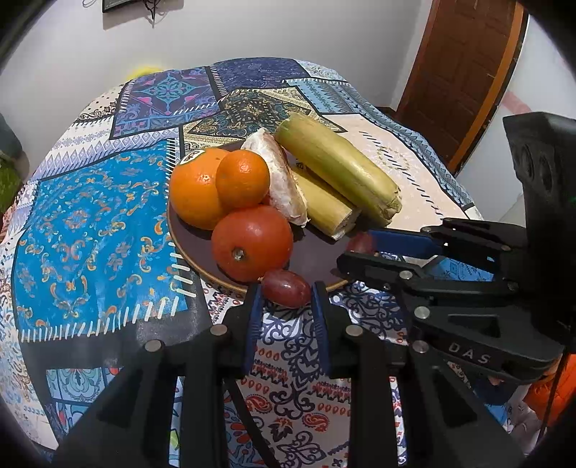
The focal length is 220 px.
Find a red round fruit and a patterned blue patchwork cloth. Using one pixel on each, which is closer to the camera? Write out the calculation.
Red round fruit: pixel (252, 241), depth ≈ 11.7 cm
Patterned blue patchwork cloth: pixel (118, 265), depth ≈ 13.8 cm
Compare the depths: 11.7 < 13.8
Closer to the camera: red round fruit
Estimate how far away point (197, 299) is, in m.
0.14
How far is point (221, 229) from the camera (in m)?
0.12
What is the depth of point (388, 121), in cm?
38.5
